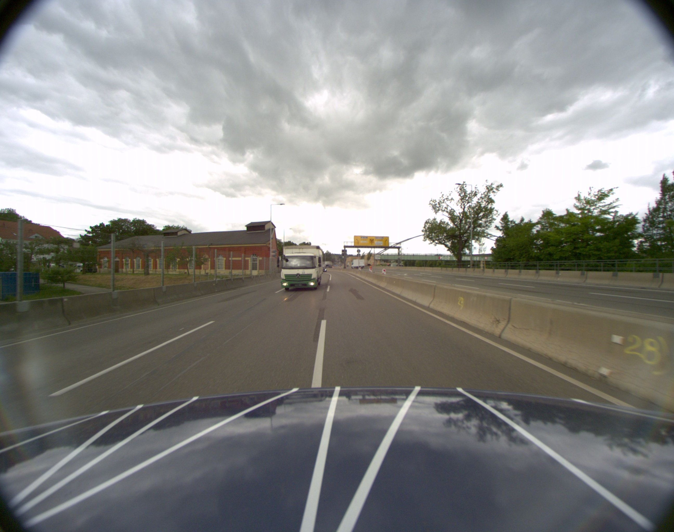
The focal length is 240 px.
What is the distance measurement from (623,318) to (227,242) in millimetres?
42420

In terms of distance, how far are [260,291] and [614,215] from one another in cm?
2852

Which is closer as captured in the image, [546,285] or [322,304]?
[322,304]

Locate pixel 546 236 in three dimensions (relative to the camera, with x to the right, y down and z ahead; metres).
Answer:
(18.72, -2.89, 21.25)

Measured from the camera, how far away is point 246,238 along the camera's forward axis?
40315 millimetres

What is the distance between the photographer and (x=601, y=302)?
30.1ft

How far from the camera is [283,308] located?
9.69m

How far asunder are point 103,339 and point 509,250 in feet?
107

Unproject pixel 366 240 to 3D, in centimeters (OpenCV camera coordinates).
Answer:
(692, -679, 5802)

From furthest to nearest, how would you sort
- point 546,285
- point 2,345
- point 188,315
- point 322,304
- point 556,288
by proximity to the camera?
point 546,285 → point 556,288 → point 322,304 → point 188,315 → point 2,345

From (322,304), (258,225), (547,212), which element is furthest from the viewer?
(258,225)

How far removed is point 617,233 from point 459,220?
25927 mm

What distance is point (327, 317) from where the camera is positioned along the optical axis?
7737 mm

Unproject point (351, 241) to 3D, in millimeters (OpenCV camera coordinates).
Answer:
(3361, -6658, 57980)

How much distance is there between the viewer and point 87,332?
21.9 feet

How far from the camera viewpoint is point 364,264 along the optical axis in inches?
2998

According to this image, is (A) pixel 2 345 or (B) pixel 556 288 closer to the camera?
(A) pixel 2 345

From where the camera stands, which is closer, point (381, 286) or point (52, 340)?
point (52, 340)

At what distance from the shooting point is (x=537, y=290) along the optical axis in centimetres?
1311

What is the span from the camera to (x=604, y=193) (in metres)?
18.3

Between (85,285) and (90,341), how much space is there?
40907 mm

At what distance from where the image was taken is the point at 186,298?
12.6 meters

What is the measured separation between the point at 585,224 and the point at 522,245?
553 cm
